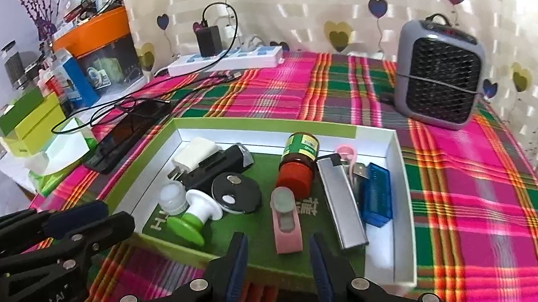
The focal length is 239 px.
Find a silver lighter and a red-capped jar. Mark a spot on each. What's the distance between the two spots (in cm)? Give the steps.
Silver lighter: pixel (339, 202), depth ≈ 17.0 cm
Red-capped jar: pixel (298, 163), depth ≈ 18.6 cm
Gap across the image ≈ 4.2 cm
Depth gap = 18.6 − 17.0 = 1.6 cm
Distance = √(gap across the image² + depth gap²) = √(4.2² + 1.6²) = 4.5 cm
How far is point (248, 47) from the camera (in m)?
0.437
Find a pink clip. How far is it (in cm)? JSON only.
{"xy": [286, 223], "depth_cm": 15.9}
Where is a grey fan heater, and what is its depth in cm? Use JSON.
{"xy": [438, 74], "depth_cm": 20.9}
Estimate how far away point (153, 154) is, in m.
0.228
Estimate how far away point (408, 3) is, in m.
0.326
